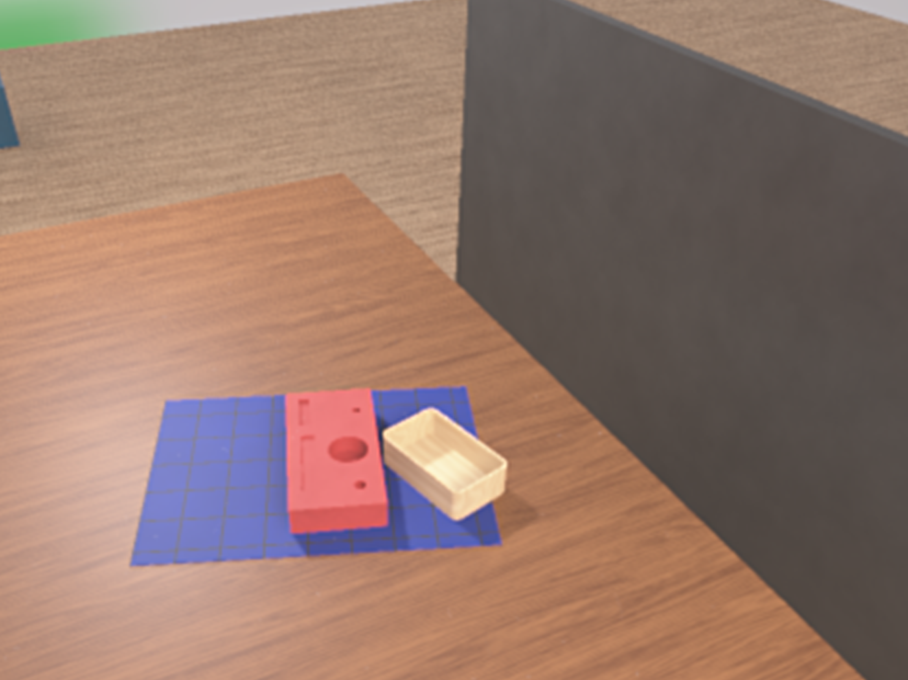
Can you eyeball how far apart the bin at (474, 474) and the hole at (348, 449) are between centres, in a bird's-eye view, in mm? 92 mm
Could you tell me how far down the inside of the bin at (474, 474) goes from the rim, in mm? 32 mm
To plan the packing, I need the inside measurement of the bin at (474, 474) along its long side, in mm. 109 mm
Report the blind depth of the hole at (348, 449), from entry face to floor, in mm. 18 mm
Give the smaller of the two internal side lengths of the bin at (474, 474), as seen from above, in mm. 63 mm
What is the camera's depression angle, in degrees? 33°
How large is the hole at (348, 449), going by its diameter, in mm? 40 mm
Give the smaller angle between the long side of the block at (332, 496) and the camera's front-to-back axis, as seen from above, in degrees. 11°
